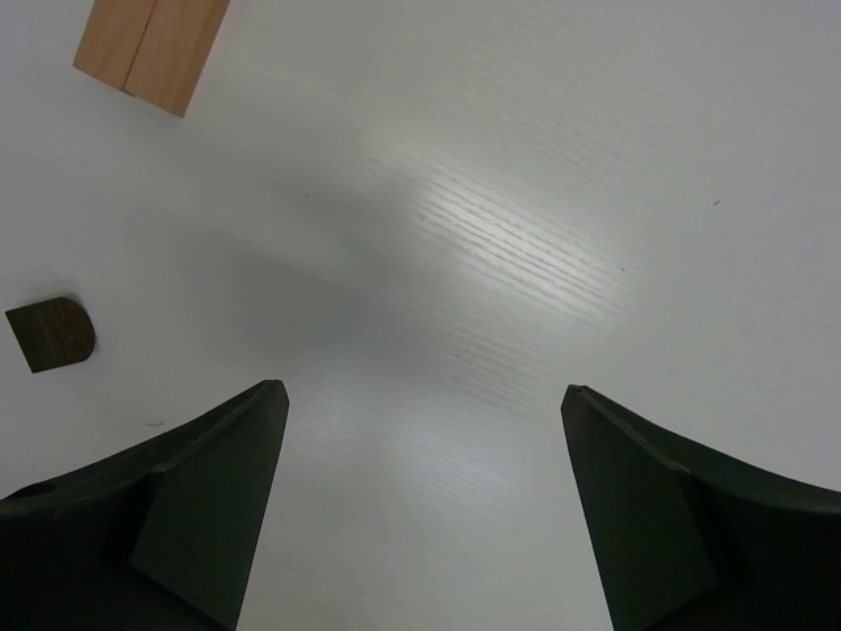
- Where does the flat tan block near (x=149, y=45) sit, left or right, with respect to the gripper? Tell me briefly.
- Going by the photo, left.
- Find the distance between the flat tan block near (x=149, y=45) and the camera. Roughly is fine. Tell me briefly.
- Looks like 24 cm.
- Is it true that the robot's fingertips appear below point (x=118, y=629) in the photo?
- No.
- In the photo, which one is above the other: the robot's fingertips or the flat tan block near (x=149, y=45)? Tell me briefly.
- The flat tan block near (x=149, y=45) appears above the robot's fingertips in the photo.
